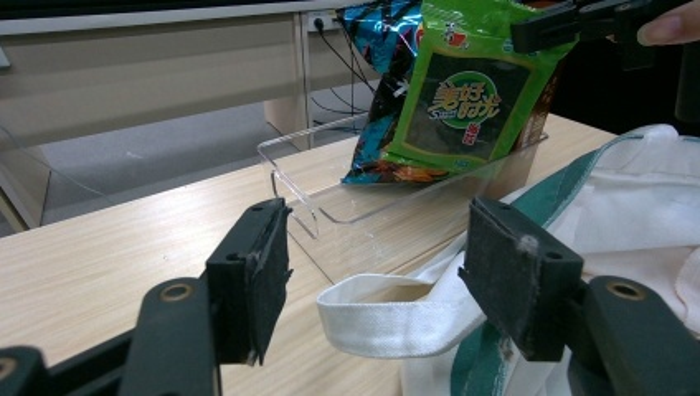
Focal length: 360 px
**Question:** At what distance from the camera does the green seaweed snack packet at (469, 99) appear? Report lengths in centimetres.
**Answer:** 30.8 centimetres.

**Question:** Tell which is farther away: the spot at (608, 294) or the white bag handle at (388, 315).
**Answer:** The white bag handle at (388, 315).

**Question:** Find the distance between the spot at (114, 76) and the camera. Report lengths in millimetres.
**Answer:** 1233 millimetres.

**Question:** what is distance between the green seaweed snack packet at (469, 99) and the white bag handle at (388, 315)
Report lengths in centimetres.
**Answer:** 21.9 centimetres.

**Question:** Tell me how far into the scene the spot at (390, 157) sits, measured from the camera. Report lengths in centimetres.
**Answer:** 35.8 centimetres.

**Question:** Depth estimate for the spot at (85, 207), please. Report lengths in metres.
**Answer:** 1.465 metres.

